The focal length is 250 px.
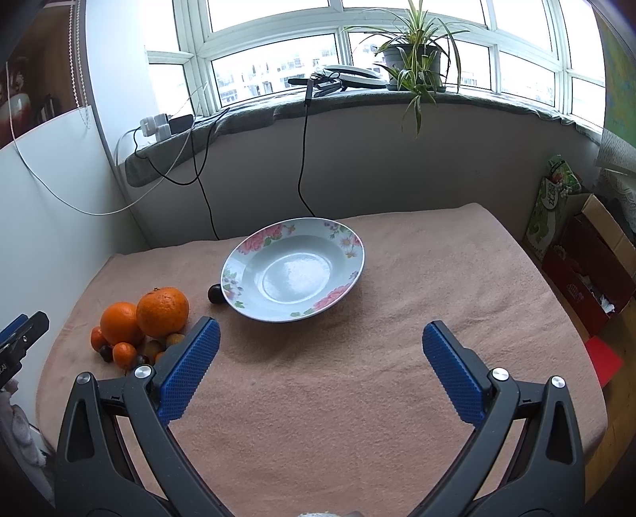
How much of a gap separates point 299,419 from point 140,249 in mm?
658

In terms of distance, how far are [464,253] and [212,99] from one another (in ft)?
4.220

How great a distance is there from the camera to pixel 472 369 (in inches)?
2.57

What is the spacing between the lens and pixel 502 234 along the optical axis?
305 millimetres

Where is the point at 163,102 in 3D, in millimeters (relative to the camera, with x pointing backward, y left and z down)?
(-690, 619, -587)

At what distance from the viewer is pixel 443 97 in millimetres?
386

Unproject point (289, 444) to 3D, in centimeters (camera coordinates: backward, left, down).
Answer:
(-15.4, 2.4, 15.9)

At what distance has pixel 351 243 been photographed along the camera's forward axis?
30.6cm

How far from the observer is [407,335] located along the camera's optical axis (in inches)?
8.77

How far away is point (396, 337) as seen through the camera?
0.735 feet

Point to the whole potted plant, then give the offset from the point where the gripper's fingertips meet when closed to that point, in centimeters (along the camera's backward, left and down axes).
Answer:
(413, 52), offset (-14.6, -15.1, -35.6)

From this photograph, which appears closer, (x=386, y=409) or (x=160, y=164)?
(x=386, y=409)

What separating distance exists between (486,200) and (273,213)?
1.816 feet

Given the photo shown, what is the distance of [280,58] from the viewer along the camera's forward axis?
3.032 feet

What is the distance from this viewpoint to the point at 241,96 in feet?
3.423

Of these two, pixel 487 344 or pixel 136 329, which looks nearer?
pixel 487 344

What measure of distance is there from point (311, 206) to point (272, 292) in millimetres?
283

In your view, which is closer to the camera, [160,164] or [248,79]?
[160,164]
